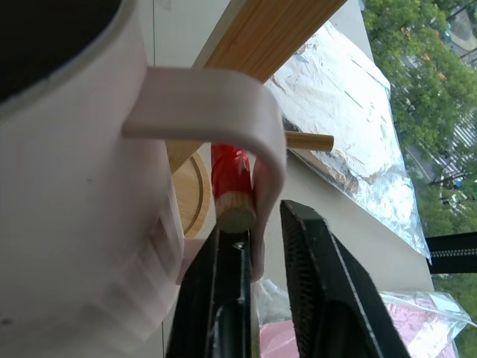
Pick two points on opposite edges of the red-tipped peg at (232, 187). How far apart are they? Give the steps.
Actual size ≈ 1.0 cm
Endpoints: (213, 190), (251, 185)
Size in pixels = √((251 − 213)² + (190 − 185)²) = 38 px
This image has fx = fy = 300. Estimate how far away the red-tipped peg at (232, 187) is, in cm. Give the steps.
Distance = focal length × actual size / size in pixels = 300 × 1.0 / 38 = 7.9 cm
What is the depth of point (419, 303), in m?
0.35
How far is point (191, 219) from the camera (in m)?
0.24
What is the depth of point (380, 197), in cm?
37.4
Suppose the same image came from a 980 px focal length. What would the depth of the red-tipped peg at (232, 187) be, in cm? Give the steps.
Distance = focal length × actual size / size in pixels = 980 × 1.0 / 38 = 25.8 cm
